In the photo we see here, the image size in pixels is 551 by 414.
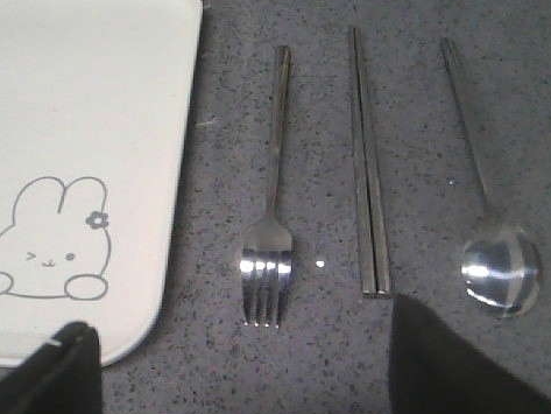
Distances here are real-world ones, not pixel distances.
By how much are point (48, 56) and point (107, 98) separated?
0.055m

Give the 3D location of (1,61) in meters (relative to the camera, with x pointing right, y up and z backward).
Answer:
(-0.172, 0.091, -0.351)

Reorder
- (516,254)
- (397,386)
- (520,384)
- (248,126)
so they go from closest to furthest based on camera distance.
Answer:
(520,384), (397,386), (516,254), (248,126)

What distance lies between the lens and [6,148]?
1.032ft

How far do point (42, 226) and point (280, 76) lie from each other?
0.163m

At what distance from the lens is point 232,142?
0.322 metres

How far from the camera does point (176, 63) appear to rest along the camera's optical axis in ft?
1.158

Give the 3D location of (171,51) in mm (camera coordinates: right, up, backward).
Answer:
(-65, 98, -358)

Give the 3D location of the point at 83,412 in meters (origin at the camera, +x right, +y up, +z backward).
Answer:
(-0.035, -0.037, -0.102)

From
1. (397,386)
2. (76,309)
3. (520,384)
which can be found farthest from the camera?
(76,309)

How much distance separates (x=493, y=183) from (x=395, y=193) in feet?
0.169

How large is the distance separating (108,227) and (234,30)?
161 mm

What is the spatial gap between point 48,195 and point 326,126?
0.520 ft

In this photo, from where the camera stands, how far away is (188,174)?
1.017 feet

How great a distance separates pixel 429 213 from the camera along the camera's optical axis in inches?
11.83

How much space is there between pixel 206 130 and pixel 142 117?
0.127ft

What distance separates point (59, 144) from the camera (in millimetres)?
317

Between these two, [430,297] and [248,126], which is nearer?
[430,297]

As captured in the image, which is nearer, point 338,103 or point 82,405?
point 82,405

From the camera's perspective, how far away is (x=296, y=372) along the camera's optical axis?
0.836ft

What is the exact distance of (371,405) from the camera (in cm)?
24.8

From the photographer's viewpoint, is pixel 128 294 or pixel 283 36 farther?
pixel 283 36

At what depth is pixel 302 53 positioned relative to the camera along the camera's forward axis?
1.188 feet
